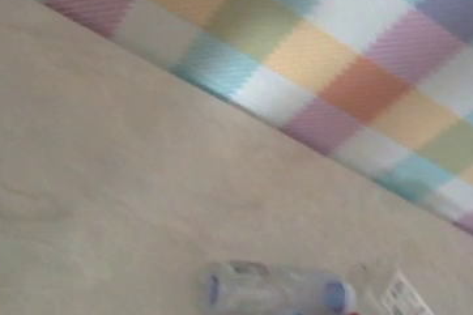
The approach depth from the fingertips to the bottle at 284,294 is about 30.3 centimetres.
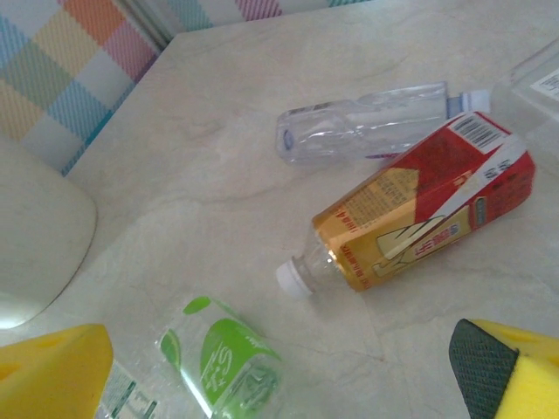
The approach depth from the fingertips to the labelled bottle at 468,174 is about 13.0 centimetres.
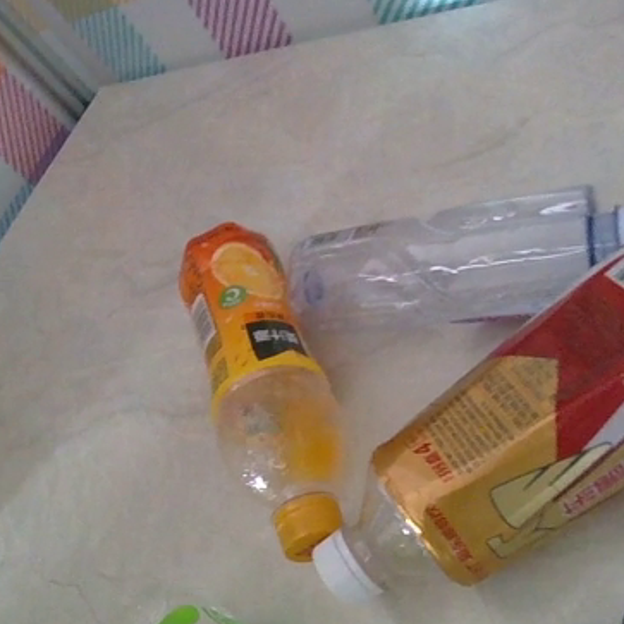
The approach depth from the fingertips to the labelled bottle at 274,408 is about 21.2 centimetres.
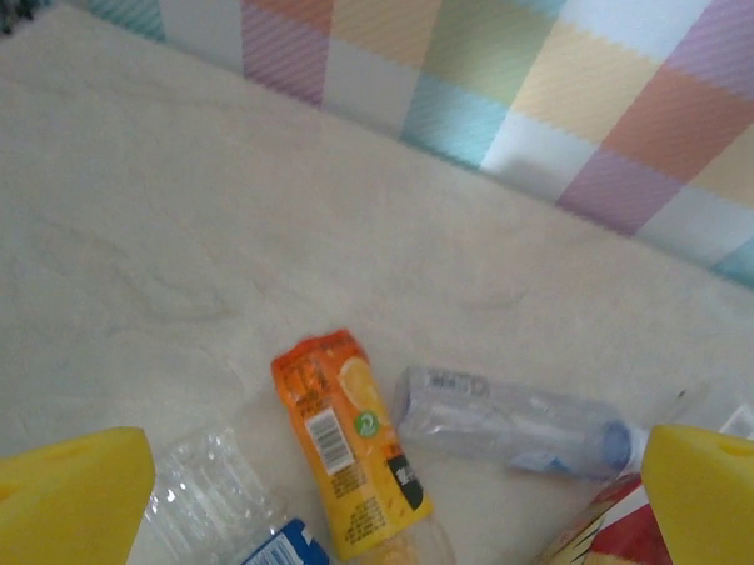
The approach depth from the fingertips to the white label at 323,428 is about 14.9 centimetres.
